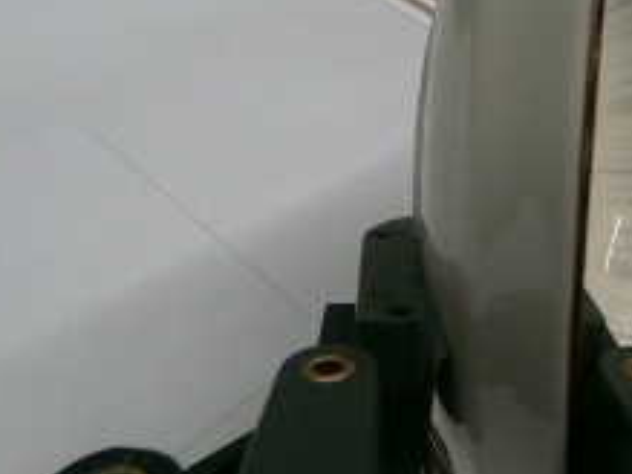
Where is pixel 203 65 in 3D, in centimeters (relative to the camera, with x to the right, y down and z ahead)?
(-5.4, -8.5, 31.9)

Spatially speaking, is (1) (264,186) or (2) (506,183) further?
(1) (264,186)

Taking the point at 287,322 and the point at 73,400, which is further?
the point at 287,322

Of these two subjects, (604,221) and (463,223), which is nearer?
(463,223)

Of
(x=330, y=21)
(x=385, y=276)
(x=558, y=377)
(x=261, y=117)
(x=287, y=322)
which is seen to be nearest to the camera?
(x=558, y=377)

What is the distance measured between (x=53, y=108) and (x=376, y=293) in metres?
0.231

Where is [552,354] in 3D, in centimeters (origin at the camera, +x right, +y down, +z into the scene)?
(2.6, 1.3, 6.6)

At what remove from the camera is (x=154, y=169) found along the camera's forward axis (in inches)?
10.21

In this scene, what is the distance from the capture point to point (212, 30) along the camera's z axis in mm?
345

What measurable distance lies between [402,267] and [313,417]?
0.037 m

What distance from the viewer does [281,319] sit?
0.214 m

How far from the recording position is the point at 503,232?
2.67 inches

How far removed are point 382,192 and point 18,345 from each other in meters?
0.147

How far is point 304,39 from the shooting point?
354 mm

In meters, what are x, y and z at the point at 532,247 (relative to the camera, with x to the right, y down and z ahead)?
(0.023, 0.001, 0.066)

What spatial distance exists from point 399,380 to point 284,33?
0.304 m

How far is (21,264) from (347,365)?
6.84 inches

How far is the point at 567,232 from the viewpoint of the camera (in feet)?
0.209

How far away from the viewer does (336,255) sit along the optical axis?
0.784ft

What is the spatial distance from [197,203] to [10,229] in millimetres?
64

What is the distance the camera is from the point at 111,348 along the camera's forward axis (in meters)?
0.199

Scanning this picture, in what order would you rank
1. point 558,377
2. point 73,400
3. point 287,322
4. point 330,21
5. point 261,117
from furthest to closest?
point 330,21 → point 261,117 → point 287,322 → point 73,400 → point 558,377

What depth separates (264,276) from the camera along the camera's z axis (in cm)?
22.7
